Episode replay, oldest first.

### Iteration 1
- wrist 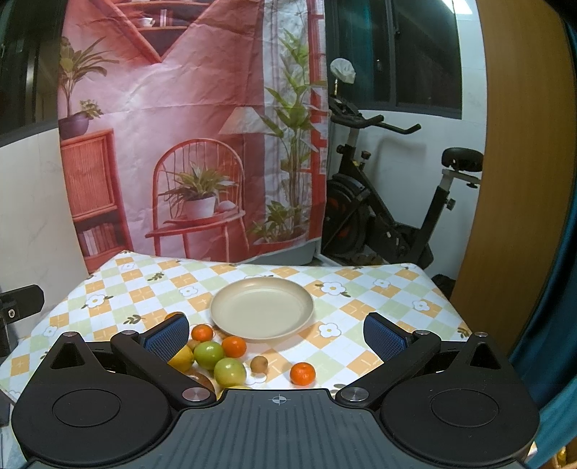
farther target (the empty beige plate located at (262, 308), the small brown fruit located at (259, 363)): the empty beige plate
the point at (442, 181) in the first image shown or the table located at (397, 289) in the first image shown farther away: the point at (442, 181) in the first image shown
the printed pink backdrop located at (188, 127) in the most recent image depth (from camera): 93.0 centimeters

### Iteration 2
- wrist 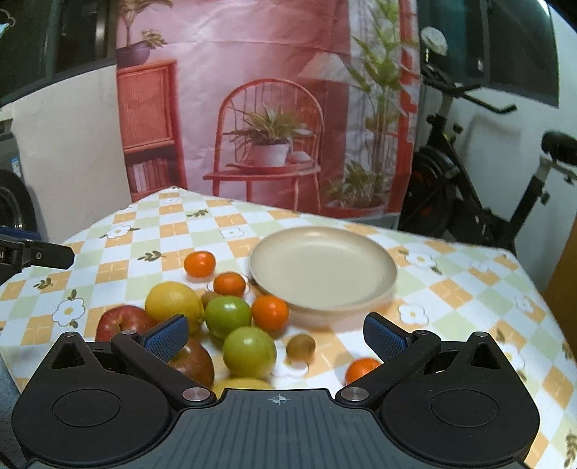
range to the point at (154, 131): 77.4 centimeters
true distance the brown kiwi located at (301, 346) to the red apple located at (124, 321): 16.1 centimeters
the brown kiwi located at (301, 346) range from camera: 23.3 centimeters
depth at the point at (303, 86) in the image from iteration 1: 115.3 centimeters
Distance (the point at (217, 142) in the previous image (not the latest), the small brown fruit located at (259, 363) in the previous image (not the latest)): 92.2 centimeters
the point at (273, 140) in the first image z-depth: 118.2 centimeters
